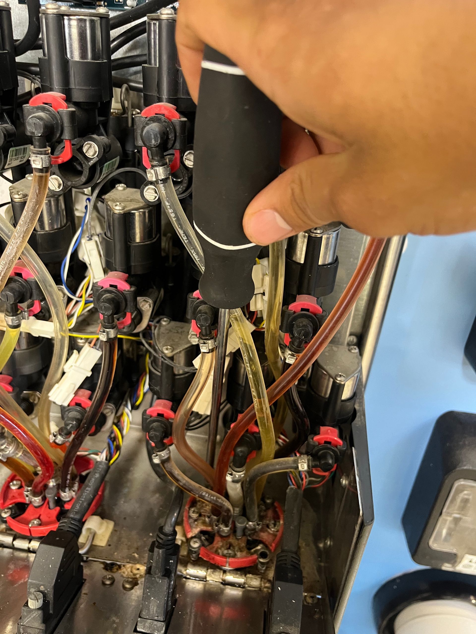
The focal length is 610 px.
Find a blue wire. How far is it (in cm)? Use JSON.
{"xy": [75, 248], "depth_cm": 42.6}
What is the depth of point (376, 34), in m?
0.187
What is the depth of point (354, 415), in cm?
38.3
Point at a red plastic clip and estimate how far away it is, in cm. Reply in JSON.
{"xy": [56, 106], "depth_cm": 32.5}
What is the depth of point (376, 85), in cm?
18.8
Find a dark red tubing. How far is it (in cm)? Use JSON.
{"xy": [304, 357], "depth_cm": 33.7}
